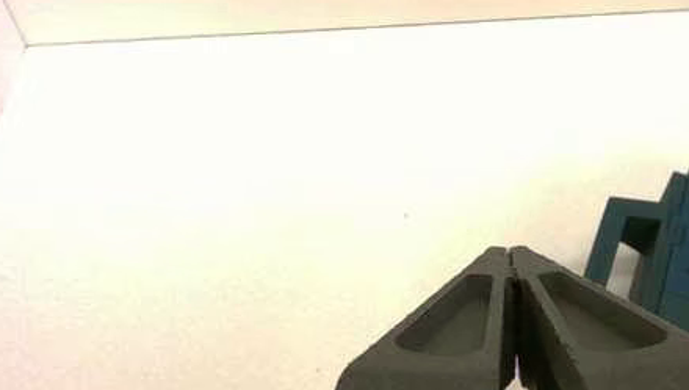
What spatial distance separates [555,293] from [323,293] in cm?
40.0

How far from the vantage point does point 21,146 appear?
2.007ft

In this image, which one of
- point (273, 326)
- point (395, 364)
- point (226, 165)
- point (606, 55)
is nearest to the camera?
point (395, 364)

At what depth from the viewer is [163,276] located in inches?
20.63

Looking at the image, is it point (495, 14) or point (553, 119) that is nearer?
point (553, 119)

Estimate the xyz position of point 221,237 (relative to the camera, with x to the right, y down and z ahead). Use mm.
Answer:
(-90, 31, 541)

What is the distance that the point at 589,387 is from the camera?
0.079 m

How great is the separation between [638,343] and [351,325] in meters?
0.405

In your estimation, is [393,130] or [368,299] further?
[393,130]

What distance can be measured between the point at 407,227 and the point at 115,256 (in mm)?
217

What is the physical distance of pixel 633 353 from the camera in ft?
0.277

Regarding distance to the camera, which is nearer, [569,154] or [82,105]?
[569,154]

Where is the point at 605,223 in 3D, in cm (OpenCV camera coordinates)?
(16.9, 1.9, 42.1)

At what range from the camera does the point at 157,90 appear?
2.104 feet

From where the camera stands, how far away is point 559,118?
58.8 centimetres

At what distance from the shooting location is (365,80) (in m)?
0.632

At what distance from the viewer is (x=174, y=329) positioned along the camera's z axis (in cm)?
49.8

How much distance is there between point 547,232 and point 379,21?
28.5 centimetres

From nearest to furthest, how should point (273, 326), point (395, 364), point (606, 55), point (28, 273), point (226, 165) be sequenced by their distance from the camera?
point (395, 364) → point (273, 326) → point (28, 273) → point (226, 165) → point (606, 55)

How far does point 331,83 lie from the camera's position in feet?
2.078

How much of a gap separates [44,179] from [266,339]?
0.238 m

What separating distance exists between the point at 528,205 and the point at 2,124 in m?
0.449

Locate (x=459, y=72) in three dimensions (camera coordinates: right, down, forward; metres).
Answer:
(0.109, -0.116, 0.631)
